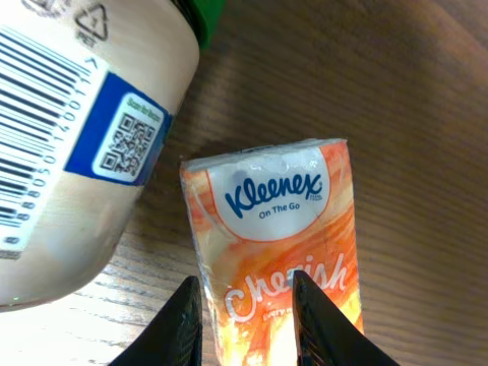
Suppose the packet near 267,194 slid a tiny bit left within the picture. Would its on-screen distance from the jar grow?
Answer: no
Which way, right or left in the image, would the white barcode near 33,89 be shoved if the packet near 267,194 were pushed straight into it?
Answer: left
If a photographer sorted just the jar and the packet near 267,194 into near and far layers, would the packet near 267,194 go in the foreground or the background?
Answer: the background
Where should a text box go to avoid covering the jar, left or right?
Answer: right
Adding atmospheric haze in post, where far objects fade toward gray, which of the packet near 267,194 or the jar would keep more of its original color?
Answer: the jar
